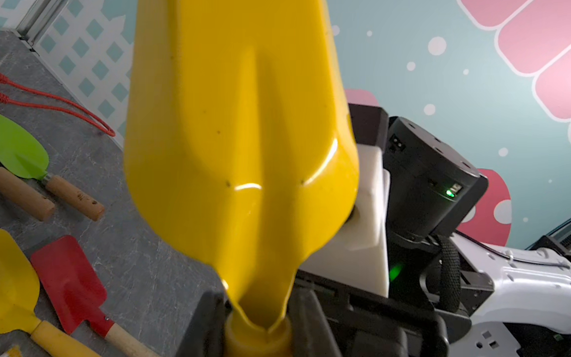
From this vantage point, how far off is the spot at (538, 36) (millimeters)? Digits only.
589
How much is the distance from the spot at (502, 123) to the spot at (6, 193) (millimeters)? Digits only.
787
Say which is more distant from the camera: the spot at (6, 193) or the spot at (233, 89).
spot at (6, 193)
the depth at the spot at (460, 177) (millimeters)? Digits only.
203
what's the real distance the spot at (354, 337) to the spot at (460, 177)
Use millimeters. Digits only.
110
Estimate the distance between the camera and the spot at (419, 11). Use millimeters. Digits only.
586
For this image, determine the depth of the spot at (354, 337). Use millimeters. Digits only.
147
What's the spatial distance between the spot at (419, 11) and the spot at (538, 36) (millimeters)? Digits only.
202
